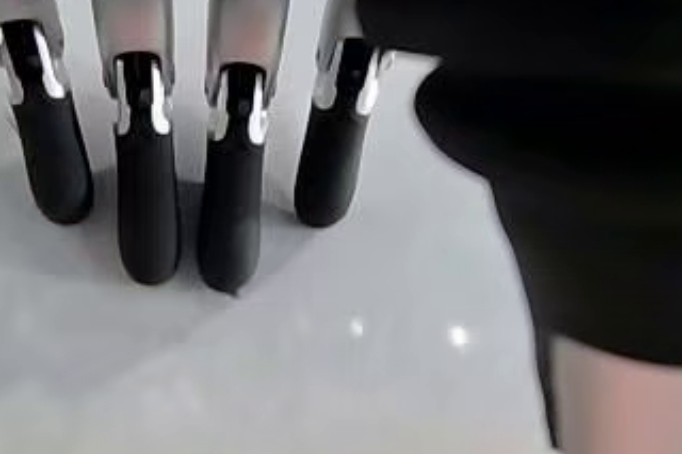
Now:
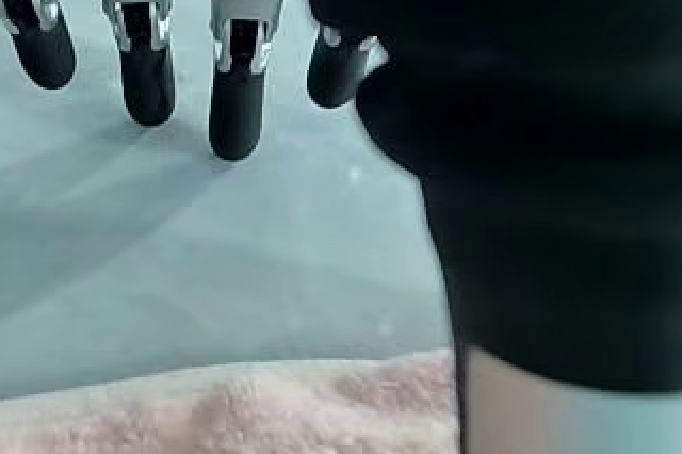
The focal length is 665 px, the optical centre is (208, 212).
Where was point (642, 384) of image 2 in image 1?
on the gripper
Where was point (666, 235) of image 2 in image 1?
on the gripper
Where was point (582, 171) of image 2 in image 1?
on the gripper
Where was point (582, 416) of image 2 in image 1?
on the gripper
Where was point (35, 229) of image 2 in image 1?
out of view
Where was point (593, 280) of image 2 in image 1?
on the gripper
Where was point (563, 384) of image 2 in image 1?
on the gripper
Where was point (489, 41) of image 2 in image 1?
on the gripper
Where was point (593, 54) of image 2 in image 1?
on the gripper
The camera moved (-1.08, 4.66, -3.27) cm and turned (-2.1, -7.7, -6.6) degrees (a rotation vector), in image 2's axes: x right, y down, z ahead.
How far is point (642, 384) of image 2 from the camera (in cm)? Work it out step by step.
Match in image 1: it moves with the camera, so can't triangulate
Depth by eye ≈ 6.5 cm
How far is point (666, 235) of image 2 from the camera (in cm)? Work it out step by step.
Match in image 1: it moves with the camera, so can't triangulate
Depth by eye ≈ 5.5 cm
